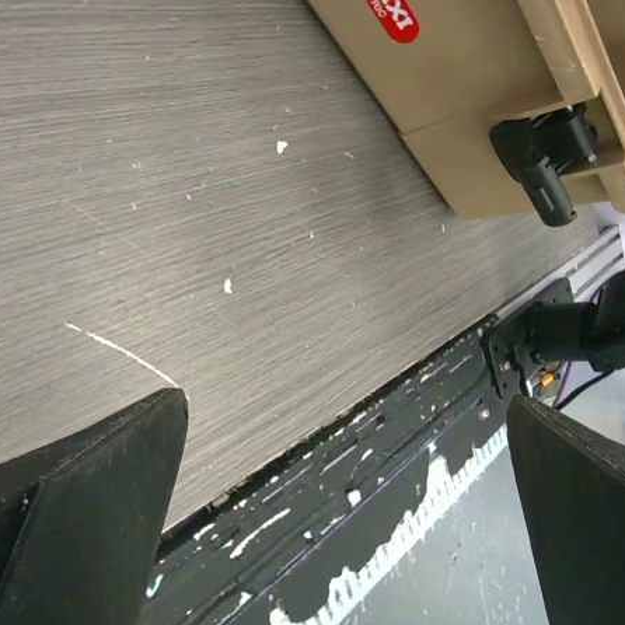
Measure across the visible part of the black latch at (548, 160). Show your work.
True size: about 7.3 cm
Edge pixels: (538, 116), (564, 224)
Apparent size = sqrt((564 - 538)^2 + (224 - 116)^2) = 111 px
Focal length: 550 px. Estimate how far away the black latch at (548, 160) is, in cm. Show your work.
Depth = focal length * true size / apparent size = 550 * 7.3 / 111 = 36.2 cm
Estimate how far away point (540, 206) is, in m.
0.335
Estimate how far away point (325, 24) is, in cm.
38.6
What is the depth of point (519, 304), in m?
0.589
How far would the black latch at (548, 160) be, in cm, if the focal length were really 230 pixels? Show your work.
Depth = focal length * true size / apparent size = 230 * 7.3 / 111 = 15.1 cm
